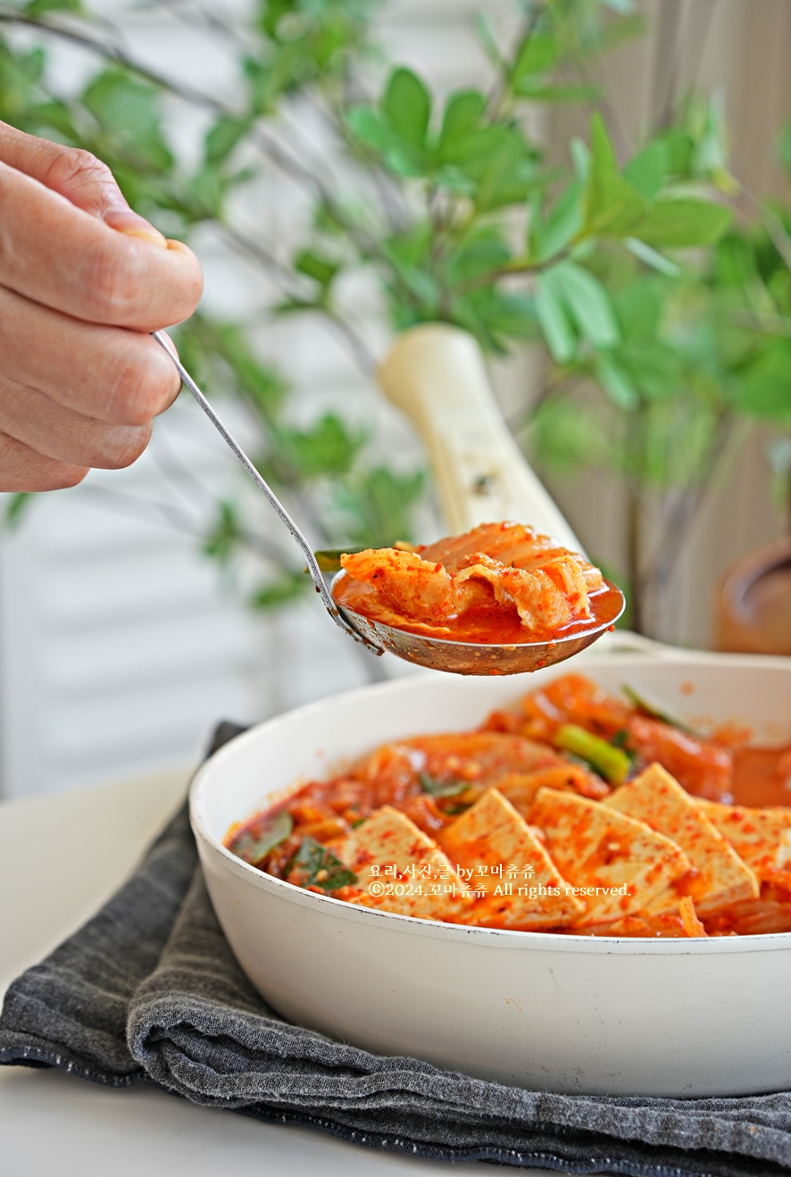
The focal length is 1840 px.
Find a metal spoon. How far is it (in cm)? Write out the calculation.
Position in the image: (403, 638)
Opposite edges: (155, 338), (529, 670)
Span in pixels = √((529 - 155)² + (670 - 338)²) = 500 px
True span ≈ 13.0 cm
Distance from the camera = focal length × true span / span in pixels = 1840 × 13.0 / 500 = 47.8 cm
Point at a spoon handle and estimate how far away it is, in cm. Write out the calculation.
Position in the image: (270, 498)
Opposite edges: (157, 331), (376, 654)
Span in pixels = √((376 - 157)² + (654 - 331)²) = 390 px
True span ≈ 9.5 cm
Distance from the camera = focal length × true span / span in pixels = 1840 × 9.5 / 390 = 44.8 cm
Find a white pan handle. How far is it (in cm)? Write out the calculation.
Position in the image: (466, 432)
Opposite edges: (405, 333), (572, 550)
Span in pixels = √((572 - 405)² + (550 - 333)²) = 274 px
True span ≈ 9.5 cm
Distance from the camera = focal length × true span / span in pixels = 1840 × 9.5 / 274 = 63.8 cm
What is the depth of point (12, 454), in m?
0.450
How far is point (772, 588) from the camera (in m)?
0.713
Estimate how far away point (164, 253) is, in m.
0.409
